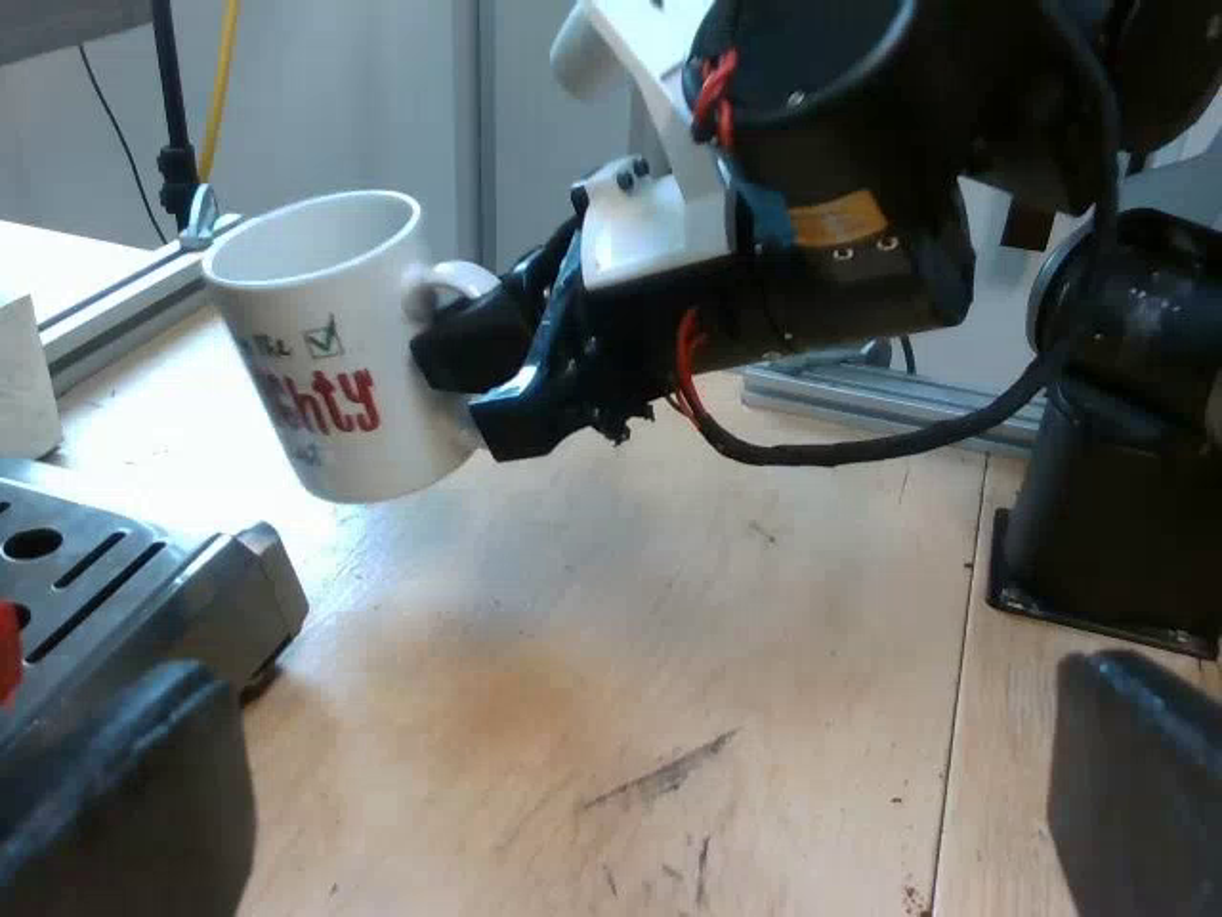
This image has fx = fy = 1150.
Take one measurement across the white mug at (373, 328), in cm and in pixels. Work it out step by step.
Actual size ≈ 12.0 cm
Edges: (315, 199), (441, 476)
Apparent size = √((441 - 315)² + (476 - 199)²) = 304 px
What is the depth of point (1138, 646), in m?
0.486
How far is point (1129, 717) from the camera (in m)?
0.101
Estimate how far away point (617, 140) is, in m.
1.403
